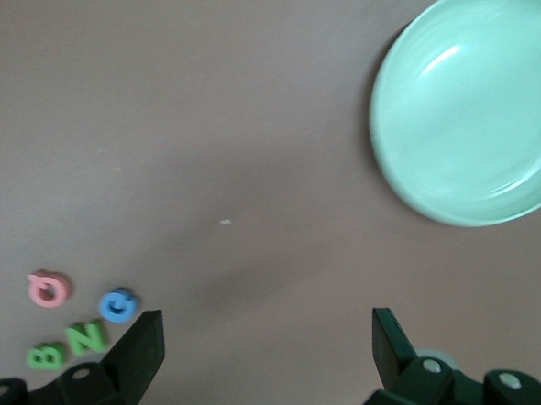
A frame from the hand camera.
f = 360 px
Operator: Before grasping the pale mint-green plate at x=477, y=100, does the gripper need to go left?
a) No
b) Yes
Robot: a
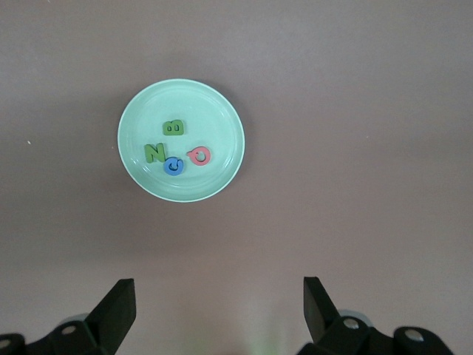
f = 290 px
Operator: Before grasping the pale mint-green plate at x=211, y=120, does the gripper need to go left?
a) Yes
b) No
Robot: a
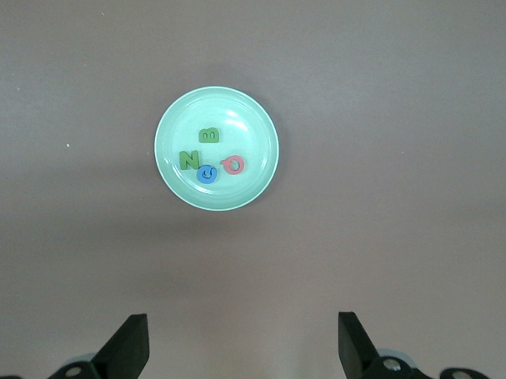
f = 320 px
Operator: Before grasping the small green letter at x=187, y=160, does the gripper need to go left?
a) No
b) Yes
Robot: b
